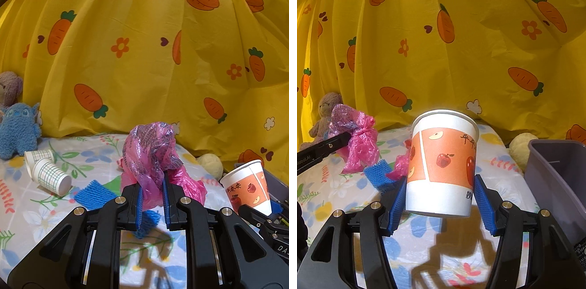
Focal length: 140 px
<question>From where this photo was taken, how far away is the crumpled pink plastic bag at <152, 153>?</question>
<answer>100 mm</answer>
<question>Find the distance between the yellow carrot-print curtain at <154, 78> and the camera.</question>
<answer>398 mm</answer>
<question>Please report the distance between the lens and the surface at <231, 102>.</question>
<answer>555 mm</answer>
